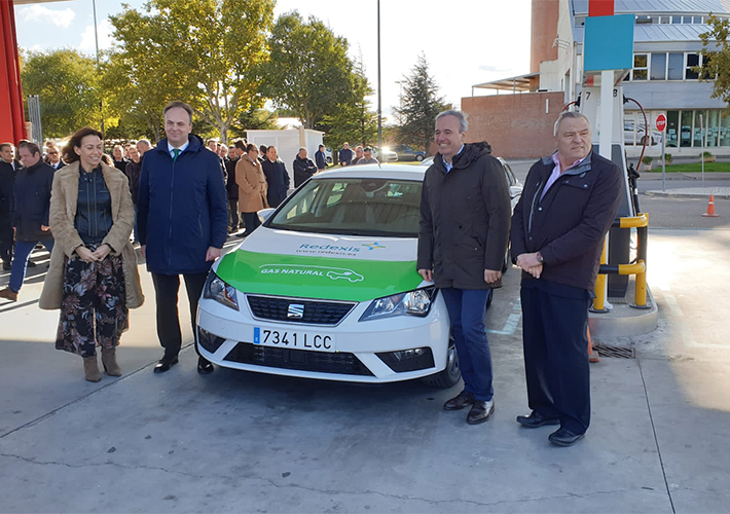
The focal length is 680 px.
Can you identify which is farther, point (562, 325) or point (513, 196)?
point (513, 196)

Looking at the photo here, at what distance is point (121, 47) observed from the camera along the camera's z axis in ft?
132

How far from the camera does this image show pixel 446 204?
405 centimetres

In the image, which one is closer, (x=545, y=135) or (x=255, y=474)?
(x=255, y=474)

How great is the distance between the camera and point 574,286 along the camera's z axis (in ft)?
12.0

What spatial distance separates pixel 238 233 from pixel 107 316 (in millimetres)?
8909

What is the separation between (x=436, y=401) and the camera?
4484 millimetres

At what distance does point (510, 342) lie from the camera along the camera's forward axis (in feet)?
19.3

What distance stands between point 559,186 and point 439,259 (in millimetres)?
858

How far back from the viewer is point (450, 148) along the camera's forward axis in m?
4.01

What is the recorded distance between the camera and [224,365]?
171 inches

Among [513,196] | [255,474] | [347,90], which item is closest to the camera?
[255,474]

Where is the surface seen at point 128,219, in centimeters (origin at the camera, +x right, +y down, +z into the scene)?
(-170, -27, 488)

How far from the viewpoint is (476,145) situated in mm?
4051

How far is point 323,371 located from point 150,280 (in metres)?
5.21

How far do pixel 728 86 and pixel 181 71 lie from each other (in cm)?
2802

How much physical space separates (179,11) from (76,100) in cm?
2027

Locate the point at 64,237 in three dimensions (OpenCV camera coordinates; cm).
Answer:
(-205, -13, 464)

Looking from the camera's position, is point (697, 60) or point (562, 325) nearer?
point (562, 325)

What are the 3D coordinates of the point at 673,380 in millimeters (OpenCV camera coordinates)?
(2187, 877, 4816)

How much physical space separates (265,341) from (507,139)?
170 ft

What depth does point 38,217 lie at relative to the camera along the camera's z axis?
771 centimetres

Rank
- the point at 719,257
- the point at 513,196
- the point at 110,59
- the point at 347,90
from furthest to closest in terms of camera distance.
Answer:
the point at 347,90 > the point at 110,59 > the point at 719,257 > the point at 513,196
